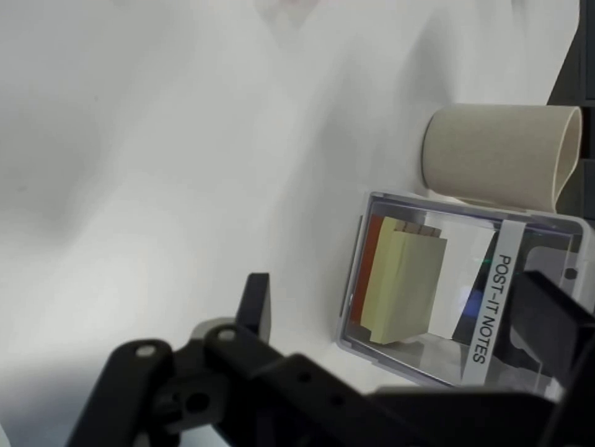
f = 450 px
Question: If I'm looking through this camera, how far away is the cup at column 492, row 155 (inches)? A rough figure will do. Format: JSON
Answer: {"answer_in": 13}

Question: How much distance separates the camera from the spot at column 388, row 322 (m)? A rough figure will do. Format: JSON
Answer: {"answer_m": 0.30}

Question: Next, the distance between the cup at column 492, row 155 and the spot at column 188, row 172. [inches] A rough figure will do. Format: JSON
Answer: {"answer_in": 9}

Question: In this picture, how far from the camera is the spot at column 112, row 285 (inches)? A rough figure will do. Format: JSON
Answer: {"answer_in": 7}

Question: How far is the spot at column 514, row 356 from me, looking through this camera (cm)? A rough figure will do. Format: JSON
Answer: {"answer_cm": 25}

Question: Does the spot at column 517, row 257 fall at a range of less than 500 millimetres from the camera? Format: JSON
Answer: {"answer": true}

